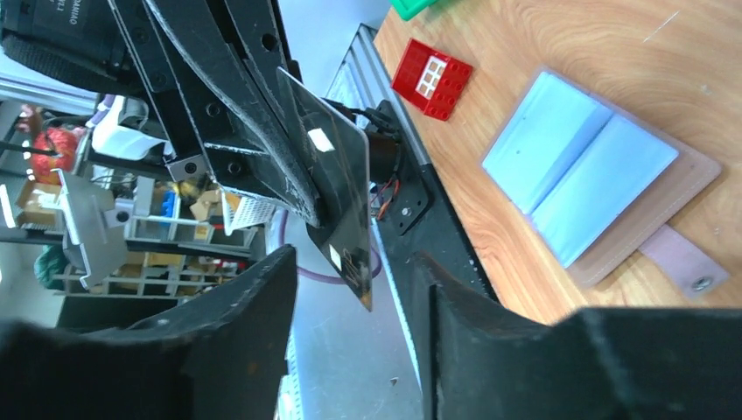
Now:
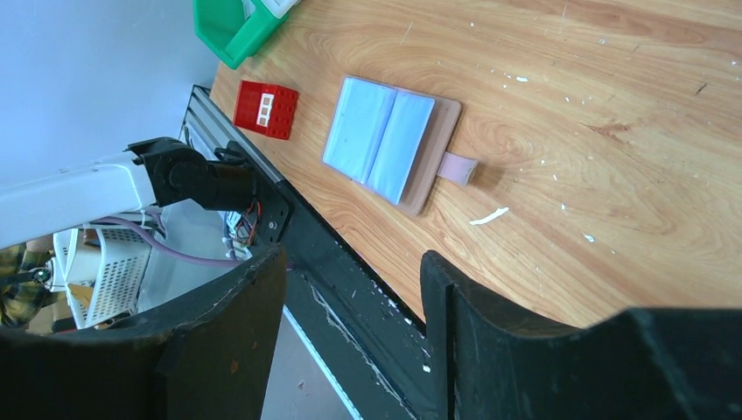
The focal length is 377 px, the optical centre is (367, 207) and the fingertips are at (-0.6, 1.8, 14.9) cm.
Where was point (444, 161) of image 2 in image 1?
[658, 235]
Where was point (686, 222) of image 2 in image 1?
out of view
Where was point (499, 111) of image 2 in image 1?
out of view
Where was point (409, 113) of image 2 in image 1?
[624, 151]
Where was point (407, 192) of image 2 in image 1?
[586, 255]
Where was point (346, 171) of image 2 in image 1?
[507, 190]
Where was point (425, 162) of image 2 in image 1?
[627, 227]
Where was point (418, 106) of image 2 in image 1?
[645, 149]
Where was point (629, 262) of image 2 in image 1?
out of view
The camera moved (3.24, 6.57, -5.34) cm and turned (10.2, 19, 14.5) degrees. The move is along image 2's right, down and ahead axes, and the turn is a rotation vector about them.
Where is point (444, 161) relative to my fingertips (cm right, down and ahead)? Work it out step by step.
Same point in image 1: (658, 235)
Lens distortion: small
Corrected for the turn = (658, 235) rotated by (-10.2, -19, -14.5) degrees = (503, 244)
Shift in y = 244 - 161 = 83 px
Pixels from centre = 244 - 207 = 37 px
Depth = (focal length × move down - pixels from centre × move ahead) / shift = (377 × 6.57 - 37 × (-5.34)) / 83 = (2476.89 - (-197.58)) / 83 = 2674.47 / 83 = 32.2 cm
Right of the camera = (x - centre x) × depth / focal length = (444 - 367) × 32.2 / 377 = 6.6 cm
Down from the camera = (y - centre y) × depth / focal length = (161 - 207) × 32.2 / 377 = -3.9 cm
Offset = (right, down, depth) - fingertips = (6.6, -3.9, 32.2) - (-0.6, 1.8, 14.9) = (7.2, -5.7, 17.3) cm
Between the fingers? no
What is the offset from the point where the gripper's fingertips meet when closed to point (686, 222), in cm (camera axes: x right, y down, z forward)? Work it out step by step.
Same point in image 1: out of view, so can't triangulate
Depth by eye ≈ 21.1 cm
Right of the camera ≈ 18.1 cm
Down from the camera ≈ 0.8 cm
Offset = (right, down, depth) - fingertips = (18.1, 0.8, 21.1) - (-0.6, 1.8, 14.9) = (18.7, -1.0, 6.2) cm
Between the fingers? no
